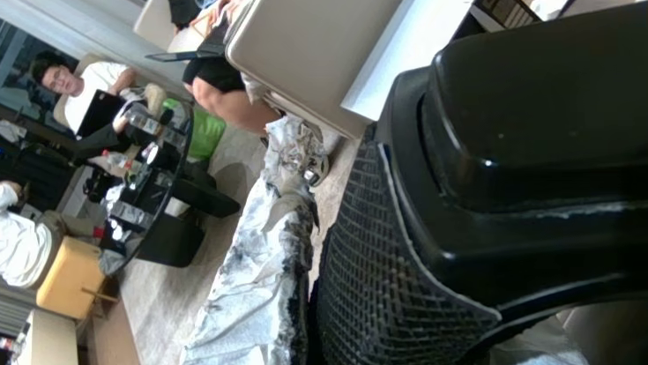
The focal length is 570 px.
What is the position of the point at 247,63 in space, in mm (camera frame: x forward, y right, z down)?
(1735, -232, -352)

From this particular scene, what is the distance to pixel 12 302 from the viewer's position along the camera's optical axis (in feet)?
14.635

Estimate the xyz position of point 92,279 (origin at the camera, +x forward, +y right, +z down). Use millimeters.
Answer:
(3764, -1548, 643)

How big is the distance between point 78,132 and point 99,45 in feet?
2.815

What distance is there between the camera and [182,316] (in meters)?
2.951

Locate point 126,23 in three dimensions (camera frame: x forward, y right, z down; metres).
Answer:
(4.165, -1.427, -1.142)

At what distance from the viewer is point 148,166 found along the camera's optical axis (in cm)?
268.1

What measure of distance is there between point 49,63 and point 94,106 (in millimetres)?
767

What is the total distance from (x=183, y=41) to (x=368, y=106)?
209.4cm

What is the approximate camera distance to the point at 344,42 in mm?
1850

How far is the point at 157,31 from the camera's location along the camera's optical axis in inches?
152.70

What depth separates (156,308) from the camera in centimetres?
331.0

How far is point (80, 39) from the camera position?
161.35 inches

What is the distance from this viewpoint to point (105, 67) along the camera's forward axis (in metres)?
3.741

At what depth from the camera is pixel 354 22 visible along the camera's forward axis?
1.843m

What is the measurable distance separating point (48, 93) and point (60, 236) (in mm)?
983
